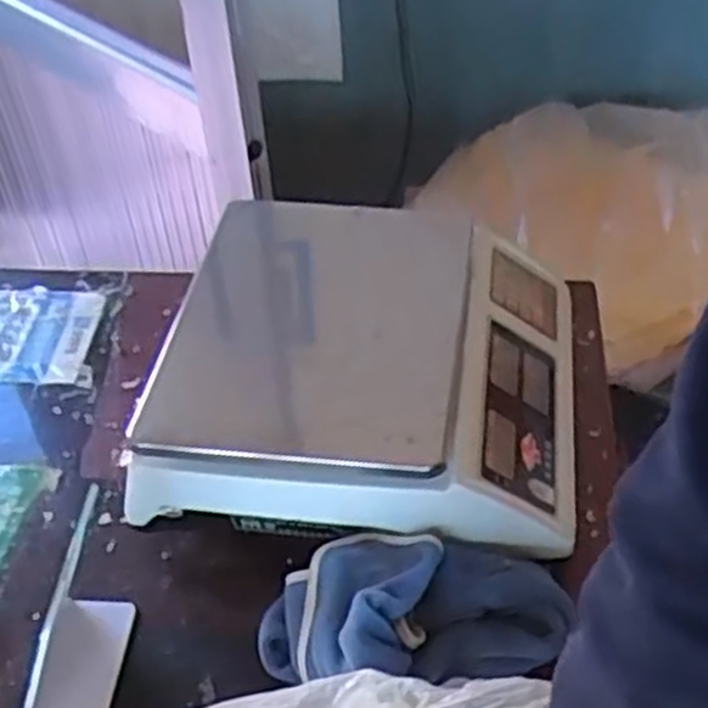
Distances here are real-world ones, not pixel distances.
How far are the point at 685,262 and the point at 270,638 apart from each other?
0.81 metres

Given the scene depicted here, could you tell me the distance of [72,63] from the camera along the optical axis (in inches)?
47.59

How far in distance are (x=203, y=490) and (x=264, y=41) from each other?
103.8 cm

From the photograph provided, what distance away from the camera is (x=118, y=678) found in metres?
0.66

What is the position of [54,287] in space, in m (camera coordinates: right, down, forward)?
(-0.303, -0.063, 0.992)

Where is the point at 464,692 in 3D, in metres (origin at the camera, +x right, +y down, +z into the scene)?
(0.064, 0.198, 0.527)

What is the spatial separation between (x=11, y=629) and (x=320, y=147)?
1083 mm

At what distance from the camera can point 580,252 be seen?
124.5 cm

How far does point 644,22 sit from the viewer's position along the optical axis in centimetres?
144.9

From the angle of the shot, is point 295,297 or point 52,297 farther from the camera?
point 52,297

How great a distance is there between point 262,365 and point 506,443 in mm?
194

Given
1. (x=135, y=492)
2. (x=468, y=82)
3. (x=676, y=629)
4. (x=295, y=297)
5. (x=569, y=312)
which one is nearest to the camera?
(x=676, y=629)

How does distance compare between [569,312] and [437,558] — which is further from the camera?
[569,312]

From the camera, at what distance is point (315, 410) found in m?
0.70

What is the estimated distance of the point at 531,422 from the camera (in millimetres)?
729

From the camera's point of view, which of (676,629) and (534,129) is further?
(534,129)

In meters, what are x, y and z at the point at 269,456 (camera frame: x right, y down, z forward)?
(-0.058, 0.072, 0.653)

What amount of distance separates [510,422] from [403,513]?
11.7 centimetres

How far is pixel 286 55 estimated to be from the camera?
5.143ft

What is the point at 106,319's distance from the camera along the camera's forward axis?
0.96 metres

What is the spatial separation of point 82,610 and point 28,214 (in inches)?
51.68

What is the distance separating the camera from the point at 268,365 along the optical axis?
0.73 m

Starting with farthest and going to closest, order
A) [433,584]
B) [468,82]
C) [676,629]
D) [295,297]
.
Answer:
[468,82] > [295,297] > [433,584] > [676,629]
